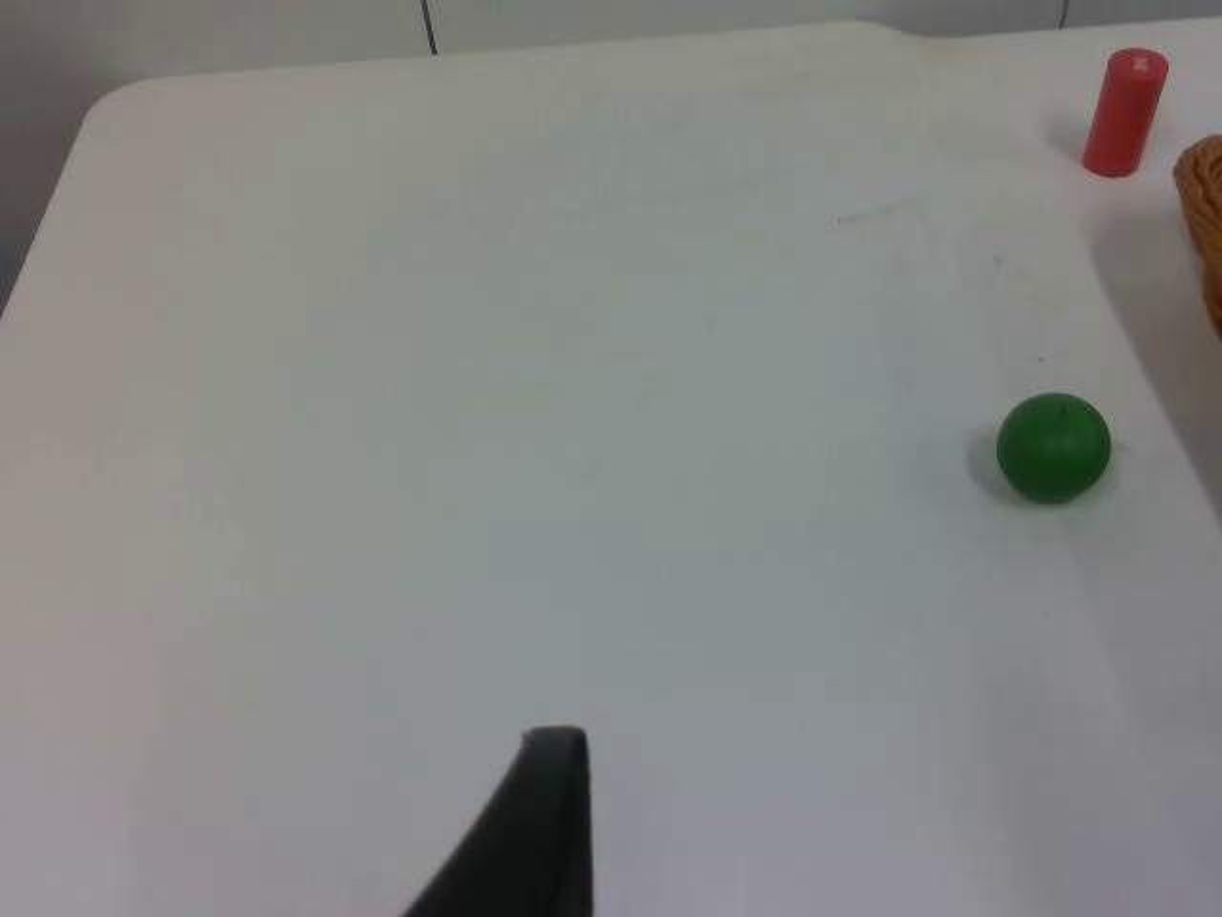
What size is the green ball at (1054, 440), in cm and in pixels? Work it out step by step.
True size ≈ 4.5 cm
Edge pixels: (1054, 392), (1054, 503)
Size in the image = 503 - 392 = 111 px
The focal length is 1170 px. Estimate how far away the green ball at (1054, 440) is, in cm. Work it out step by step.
Depth = focal length * true size / size in the image = 1170 * 4.5 / 111 = 47.4 cm
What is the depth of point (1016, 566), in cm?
46.7
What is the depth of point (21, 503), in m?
0.509
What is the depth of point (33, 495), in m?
0.511
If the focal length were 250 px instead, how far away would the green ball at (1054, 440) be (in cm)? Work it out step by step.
Depth = focal length * true size / size in the image = 250 * 4.5 / 111 = 10.1 cm
